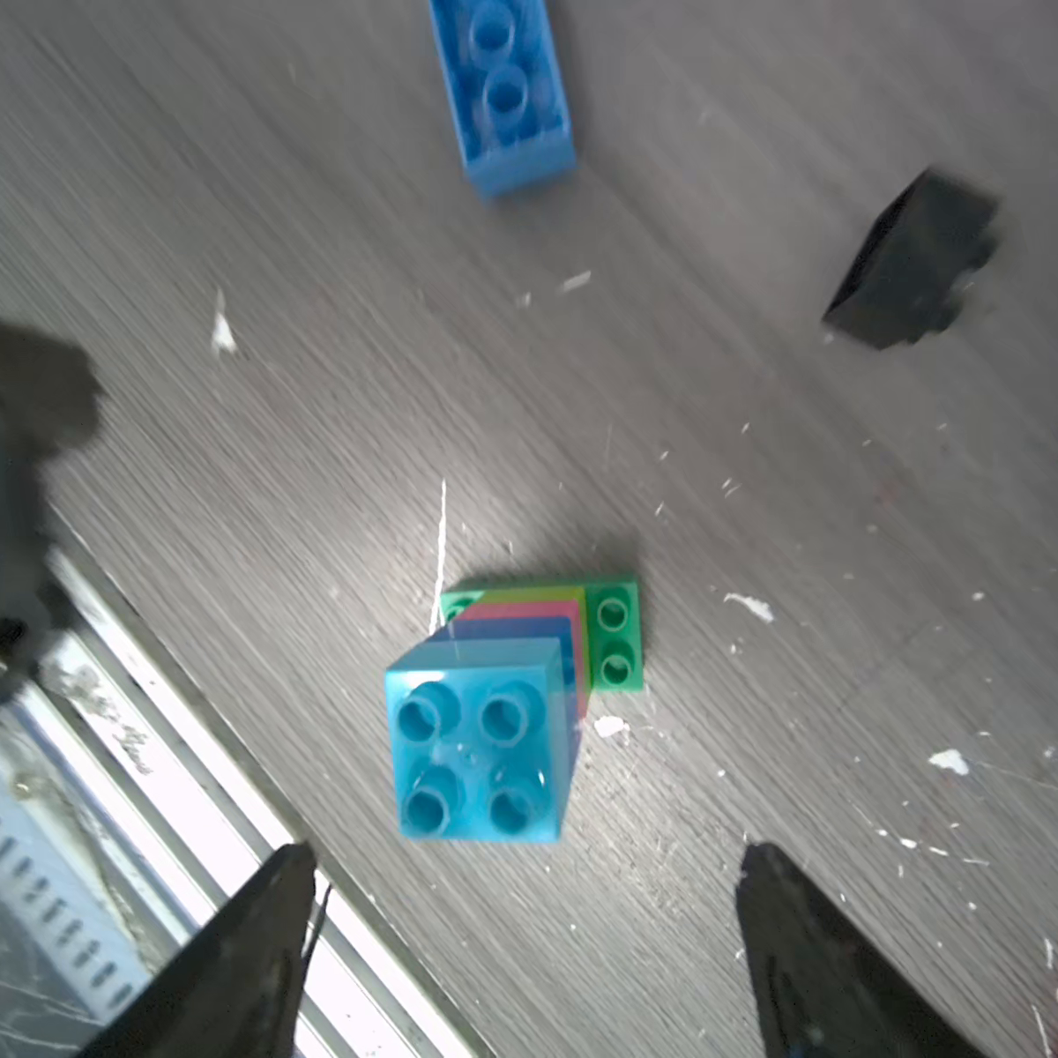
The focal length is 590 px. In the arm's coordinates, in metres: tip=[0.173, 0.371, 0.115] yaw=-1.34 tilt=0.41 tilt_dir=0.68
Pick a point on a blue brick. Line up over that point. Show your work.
Blue brick: pixel (490, 34)
Spot straight below the gripper: (555, 826)
Gap right in the image ≈ -0.032 m
Gap up in the image ≈ 0.173 m
Image right, in the arm's axes = (cos(yaw), sin(yaw)) = (cos(-1.34), sin(-1.34)) = (0.229, -0.973)
Image up, in the arm's axes = (-sin(yaw), cos(yaw)) = (0.973, 0.229)
Move = gap right · image right + gap up · image up = -0.032 · (0.229, -0.973) + 0.173 · (0.973, 0.229) = (0.161, 0.071) m
Goal = tip + move = (0.173, 0.371) + (0.161, 0.071) = (0.334, 0.442) m
Length of the move = √(0.161² + 0.071²) = 0.176 m
Lined up to begin with (within 0.02 m)? 0.176 ≥ 0.02, so no
